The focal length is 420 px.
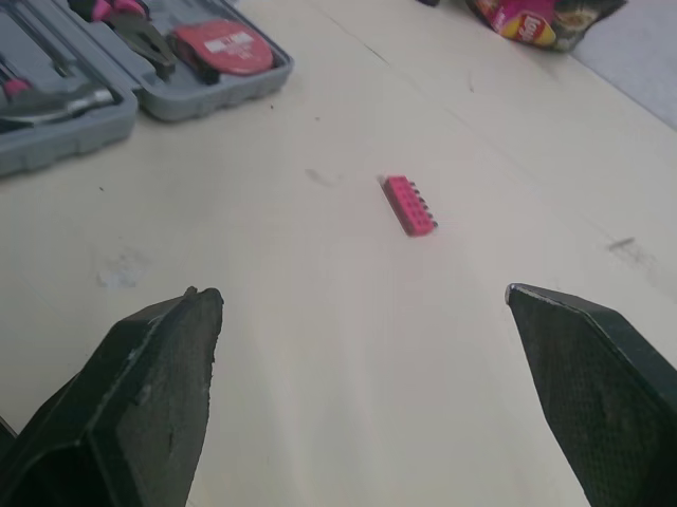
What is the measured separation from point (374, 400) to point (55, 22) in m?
0.278

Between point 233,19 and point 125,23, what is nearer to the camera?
point 125,23

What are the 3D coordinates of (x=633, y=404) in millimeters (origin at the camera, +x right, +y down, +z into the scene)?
(42, 22, 60)

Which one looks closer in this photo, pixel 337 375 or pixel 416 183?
pixel 337 375

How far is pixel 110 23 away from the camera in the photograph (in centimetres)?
26.7

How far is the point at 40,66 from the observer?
22.8cm

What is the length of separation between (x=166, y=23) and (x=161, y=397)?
1.019ft

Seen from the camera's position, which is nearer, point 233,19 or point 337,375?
point 337,375

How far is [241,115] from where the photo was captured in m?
0.288

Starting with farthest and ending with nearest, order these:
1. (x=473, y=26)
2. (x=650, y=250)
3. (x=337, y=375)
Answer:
1. (x=473, y=26)
2. (x=650, y=250)
3. (x=337, y=375)

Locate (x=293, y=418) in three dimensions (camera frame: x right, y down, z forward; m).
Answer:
(-0.019, 0.070, 0.178)

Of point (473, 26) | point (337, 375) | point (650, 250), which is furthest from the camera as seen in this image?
point (473, 26)

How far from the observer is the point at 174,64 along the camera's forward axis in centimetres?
26.6

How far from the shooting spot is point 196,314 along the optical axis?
8.4cm

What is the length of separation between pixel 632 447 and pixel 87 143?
24.8 cm

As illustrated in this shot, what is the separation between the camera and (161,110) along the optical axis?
9.71 inches

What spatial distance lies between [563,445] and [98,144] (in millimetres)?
242

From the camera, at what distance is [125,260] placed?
0.643 feet

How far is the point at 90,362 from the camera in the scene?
61 mm

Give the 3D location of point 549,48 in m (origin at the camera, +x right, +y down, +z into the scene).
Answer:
(0.316, -0.308, 0.623)

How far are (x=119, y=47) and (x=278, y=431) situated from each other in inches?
9.62

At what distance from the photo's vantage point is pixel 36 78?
0.222m

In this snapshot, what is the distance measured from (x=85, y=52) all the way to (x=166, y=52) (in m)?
0.047
